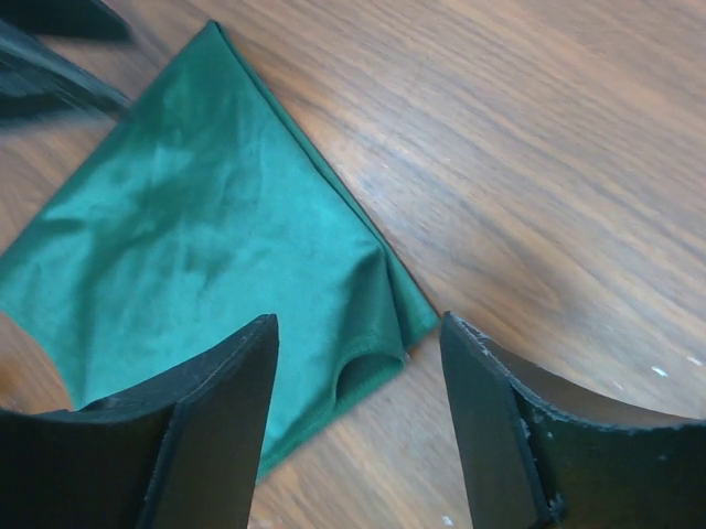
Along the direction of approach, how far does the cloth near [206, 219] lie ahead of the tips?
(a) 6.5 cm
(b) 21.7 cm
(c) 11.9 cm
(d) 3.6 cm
c
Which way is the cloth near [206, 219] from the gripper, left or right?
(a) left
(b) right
a
